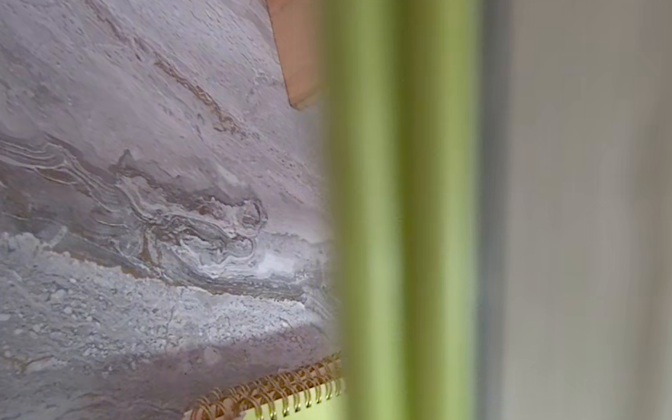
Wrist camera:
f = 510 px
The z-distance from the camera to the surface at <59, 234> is 0.279 m.
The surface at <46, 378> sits 0.251 m from the camera.
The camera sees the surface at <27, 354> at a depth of 0.250 m.
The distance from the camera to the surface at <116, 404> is 0.267 m.
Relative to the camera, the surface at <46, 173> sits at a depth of 0.285 m.
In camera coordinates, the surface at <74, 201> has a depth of 0.290 m.
